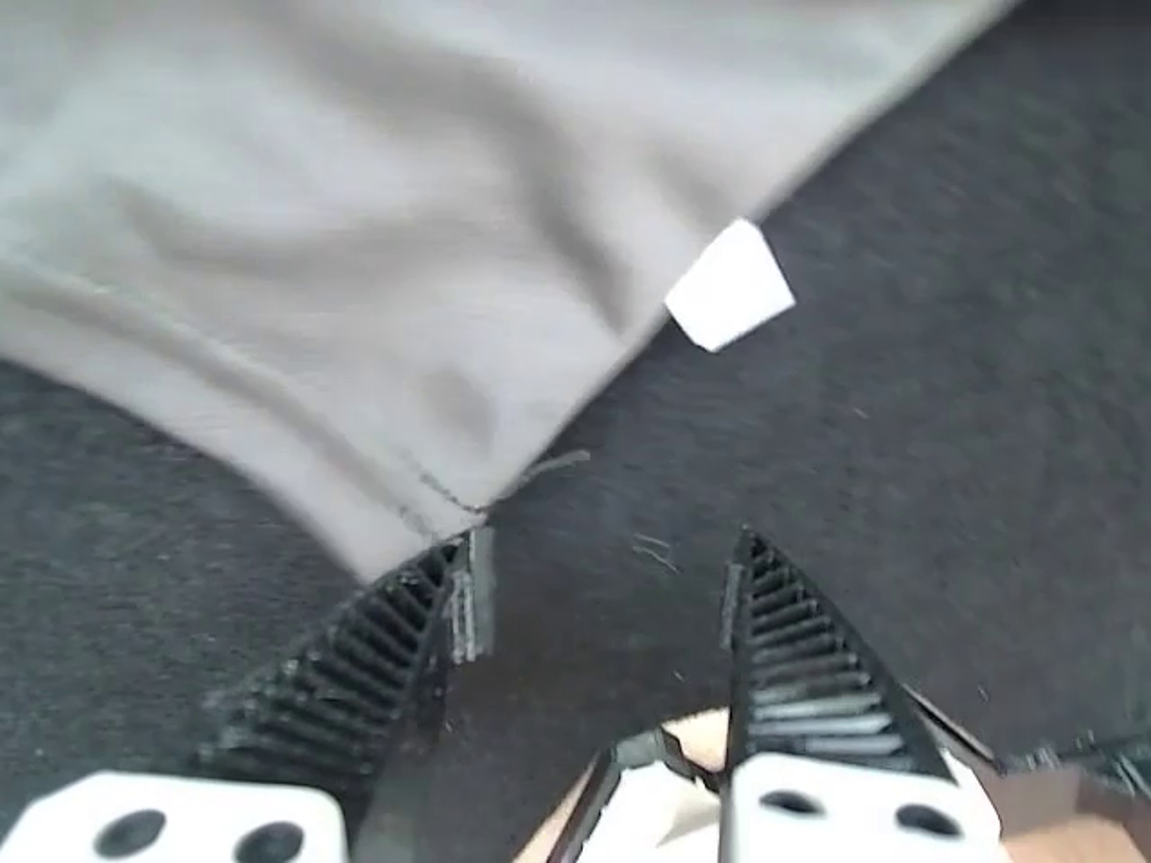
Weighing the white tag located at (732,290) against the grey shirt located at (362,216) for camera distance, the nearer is the grey shirt.
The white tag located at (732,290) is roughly 2.5 centimeters across.
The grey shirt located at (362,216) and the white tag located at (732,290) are 7.9 centimeters apart.
